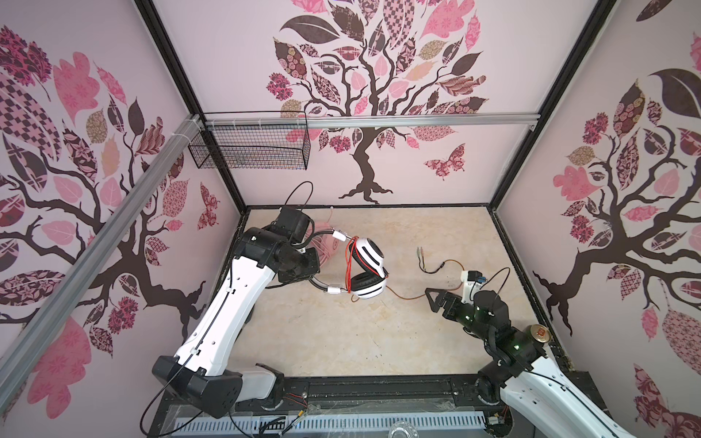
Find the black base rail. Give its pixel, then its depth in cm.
(464, 393), 74.9 cm
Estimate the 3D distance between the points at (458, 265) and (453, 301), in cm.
37.6
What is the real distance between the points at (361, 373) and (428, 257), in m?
0.497
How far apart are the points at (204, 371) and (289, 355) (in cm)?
49.0
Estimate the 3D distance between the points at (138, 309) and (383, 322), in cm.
69.3
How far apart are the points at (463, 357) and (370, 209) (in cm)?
70.1
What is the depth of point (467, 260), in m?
1.046
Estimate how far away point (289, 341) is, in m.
0.865
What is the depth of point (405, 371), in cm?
80.1
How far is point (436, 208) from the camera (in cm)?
123.5
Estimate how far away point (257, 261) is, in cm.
44.8
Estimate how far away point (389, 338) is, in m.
0.863
